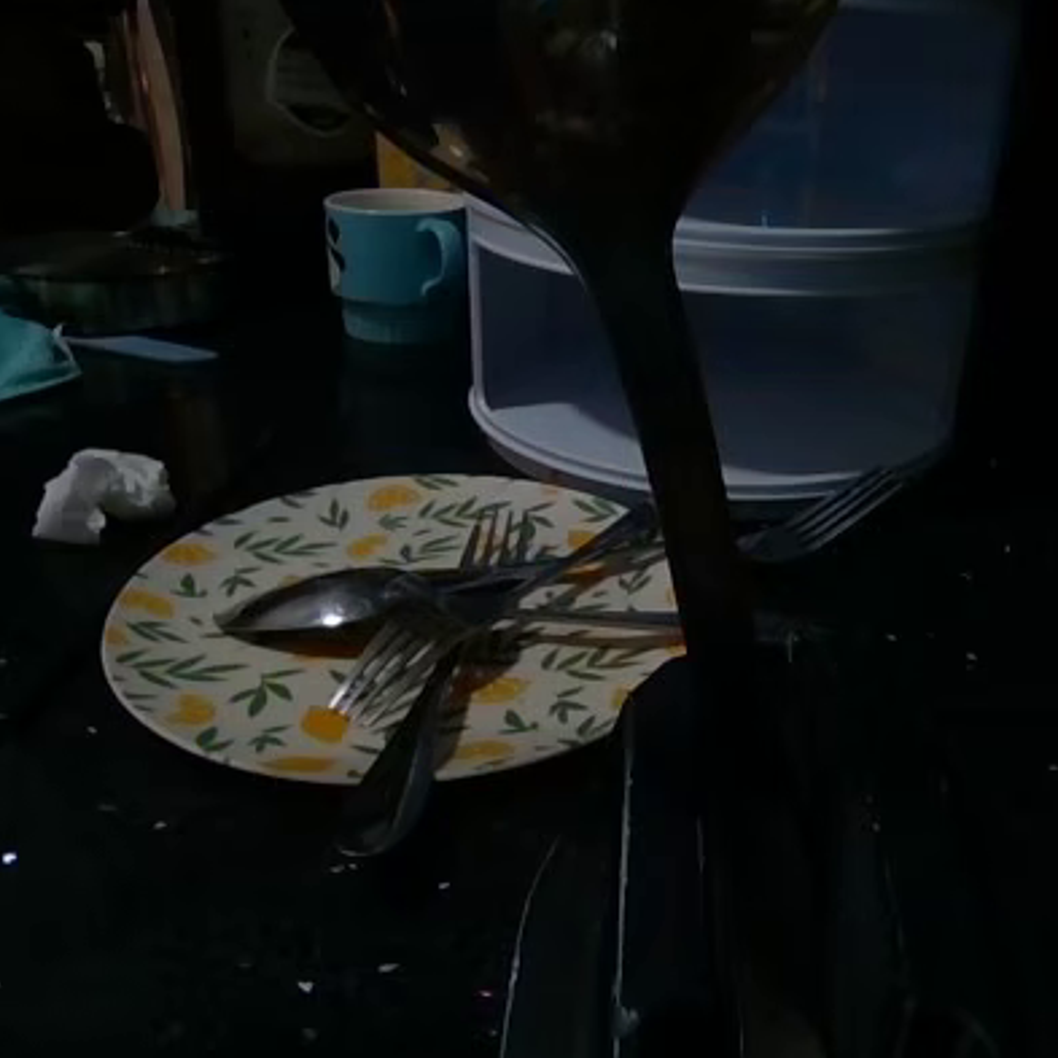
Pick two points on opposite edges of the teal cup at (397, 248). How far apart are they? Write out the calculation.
True size ≈ 9.6 cm
Endpoints: (397, 189), (397, 343)
Size in pixels = 343 - 189 = 154 px
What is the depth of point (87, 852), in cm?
25.9
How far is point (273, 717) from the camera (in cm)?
30.4
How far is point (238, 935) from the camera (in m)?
0.238
